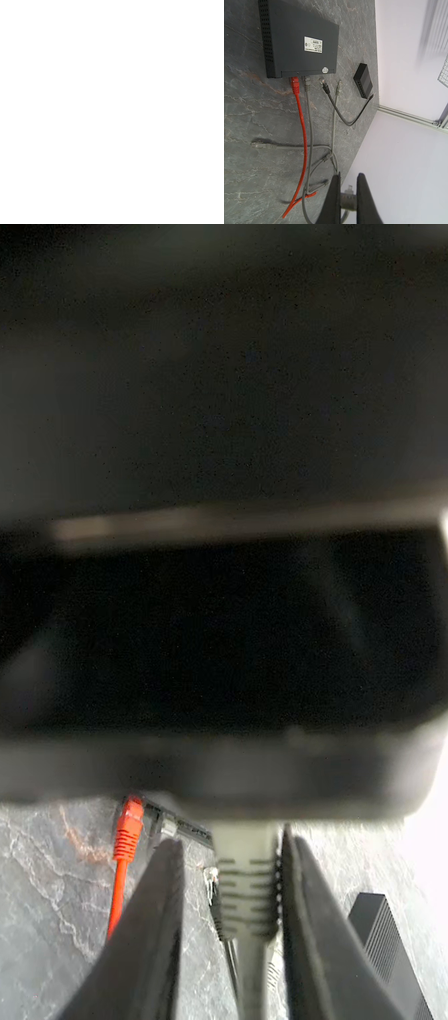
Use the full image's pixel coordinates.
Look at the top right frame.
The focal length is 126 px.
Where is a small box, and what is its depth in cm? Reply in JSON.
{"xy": [363, 81], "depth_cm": 47.7}
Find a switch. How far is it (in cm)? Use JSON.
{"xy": [300, 38], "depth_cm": 21.5}
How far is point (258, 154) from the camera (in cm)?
23.4
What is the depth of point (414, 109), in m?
0.81
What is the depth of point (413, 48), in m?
0.53
